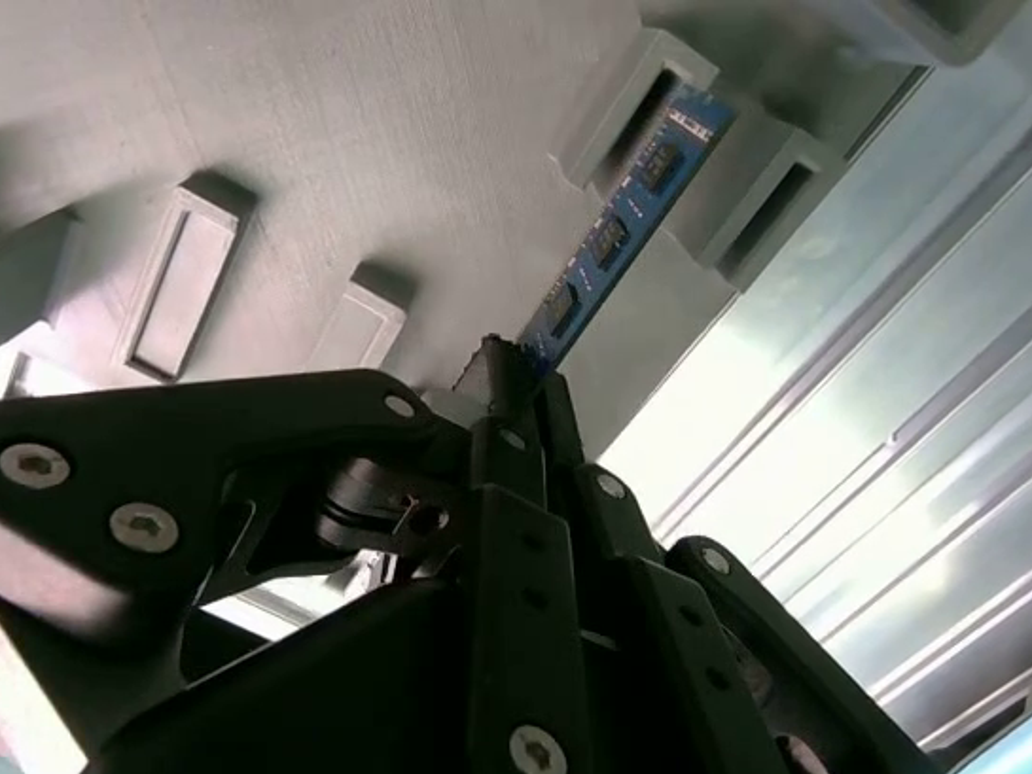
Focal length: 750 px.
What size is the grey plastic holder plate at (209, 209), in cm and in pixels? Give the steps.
True span ≈ 5.8 cm
Edges: (140, 371), (222, 180)
Span in pixels = √((222 − 140)² + (371 − 180)²) = 208 px
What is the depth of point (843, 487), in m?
0.24
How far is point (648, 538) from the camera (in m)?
0.12
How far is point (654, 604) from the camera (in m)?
0.10
